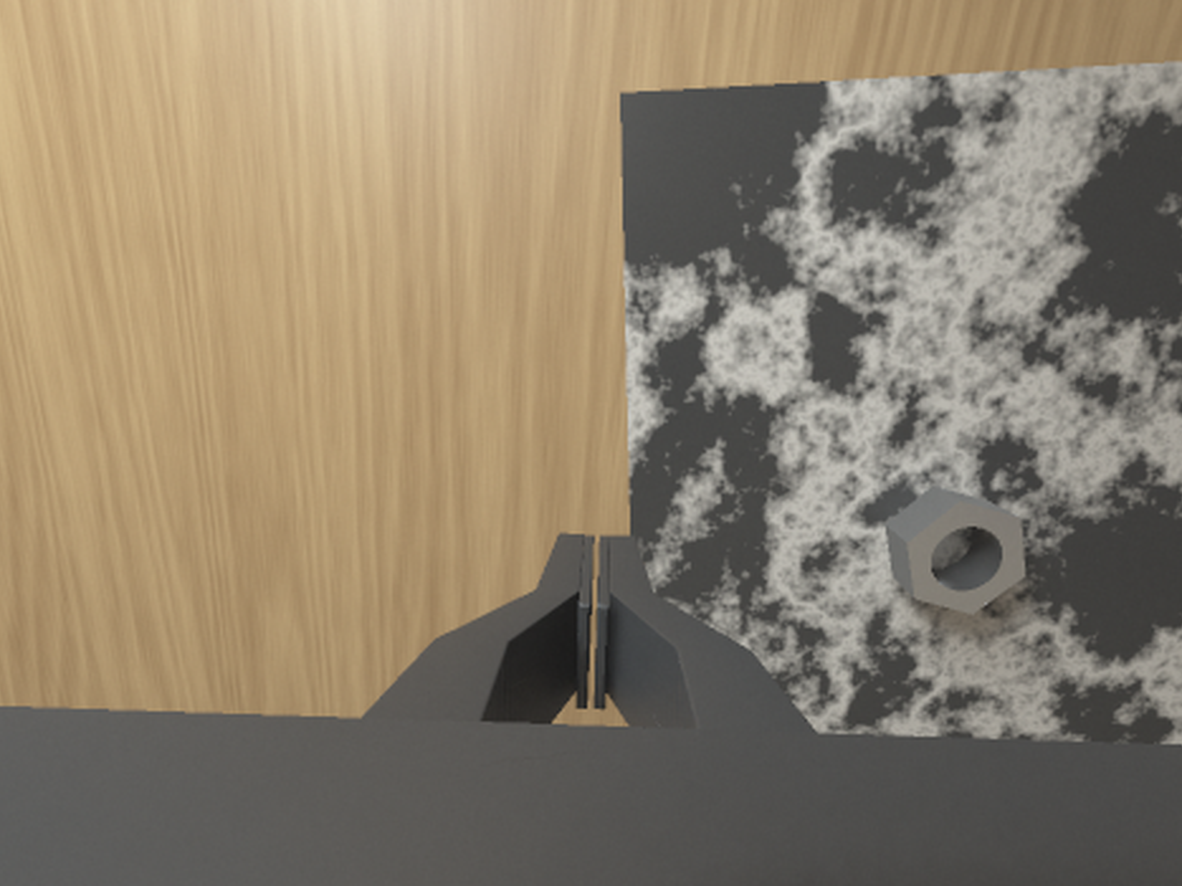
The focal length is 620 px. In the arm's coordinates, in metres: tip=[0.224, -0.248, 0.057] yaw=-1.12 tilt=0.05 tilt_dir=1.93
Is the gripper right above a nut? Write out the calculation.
Nut: at (975, 568)
Going straight down, the gripper lands at: (612, 466)
Offset right in the image ≈ 0.136 m
Offset up in the image ≈ -0.030 m
Image right, in the arm's axes = (cos(yaw), sin(yaw)) = (cos(-1.12), sin(-1.12)) = (0.436, -0.900)
Image up, in the arm's axes = (-sin(yaw), cos(yaw)) = (0.900, 0.436)
Move = offset right · image right + offset up · image up = 0.136 · (0.436, -0.900) + (-0.030) · (0.900, 0.436) = (0.032, -0.135) m
Target = tip + move = (0.224, -0.248) + (0.032, -0.135) = (0.256, -0.383) m
Distance to move = √(0.032² + (-0.135)²) = 0.139 m
Lined up (within 0.02 m)? 0.139 ≥ 0.02, so no
